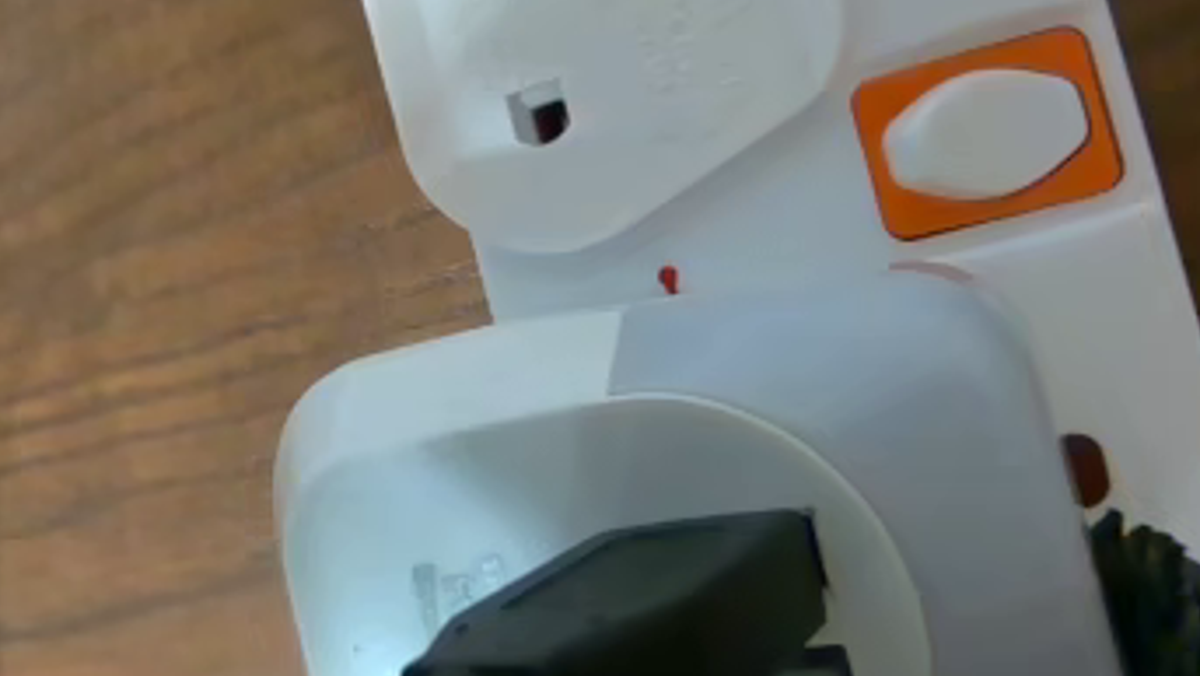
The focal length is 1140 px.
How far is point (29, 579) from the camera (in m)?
0.194
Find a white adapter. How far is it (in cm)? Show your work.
Location: (743, 26)
Edges: (283, 438), (1154, 188)
Size in pixels = √((1154 − 283)² + (438 − 188)²) = 906 px
Real size ≈ 8.2 cm
Depth = focal length × real size ÷ size in pixels = 1140 × 8.2 ÷ 906 = 10.3 cm
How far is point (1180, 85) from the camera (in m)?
0.116
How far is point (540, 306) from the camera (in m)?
0.122
